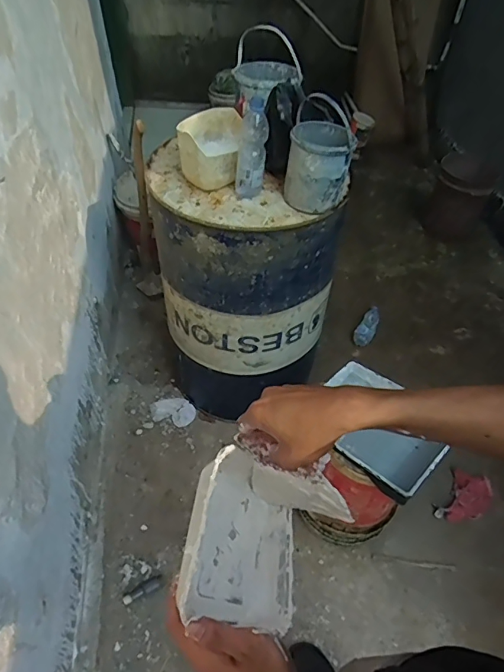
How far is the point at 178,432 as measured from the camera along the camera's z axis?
1782mm

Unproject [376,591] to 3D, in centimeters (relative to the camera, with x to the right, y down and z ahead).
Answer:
(39.1, 80.1, 141.1)

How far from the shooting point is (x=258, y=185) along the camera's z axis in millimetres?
1167

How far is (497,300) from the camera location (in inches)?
96.94

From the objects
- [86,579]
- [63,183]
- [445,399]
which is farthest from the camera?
[63,183]

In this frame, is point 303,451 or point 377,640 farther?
point 377,640

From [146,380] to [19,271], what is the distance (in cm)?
99.8

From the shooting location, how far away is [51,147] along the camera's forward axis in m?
1.37

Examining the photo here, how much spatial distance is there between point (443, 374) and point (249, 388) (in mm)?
1066

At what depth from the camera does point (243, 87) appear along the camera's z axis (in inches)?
50.07

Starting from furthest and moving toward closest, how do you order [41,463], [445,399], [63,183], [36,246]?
[63,183]
[36,246]
[41,463]
[445,399]

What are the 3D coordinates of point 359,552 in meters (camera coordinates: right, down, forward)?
(0.356, 0.719, 1.492)

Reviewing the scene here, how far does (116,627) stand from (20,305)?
3.251 feet

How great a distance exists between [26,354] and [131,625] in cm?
89.9

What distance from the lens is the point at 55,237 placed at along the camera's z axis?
1327 millimetres

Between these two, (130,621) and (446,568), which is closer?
(130,621)

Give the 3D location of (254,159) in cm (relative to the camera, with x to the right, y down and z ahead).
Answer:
(0.5, -43.6, 111.0)

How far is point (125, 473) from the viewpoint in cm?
165.5

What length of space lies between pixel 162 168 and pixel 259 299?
47.8 centimetres

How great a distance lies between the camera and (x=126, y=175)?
94.69 inches

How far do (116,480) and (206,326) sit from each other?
2.230ft

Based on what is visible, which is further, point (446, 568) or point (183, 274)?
point (446, 568)

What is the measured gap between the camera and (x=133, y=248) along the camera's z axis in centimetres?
254.5
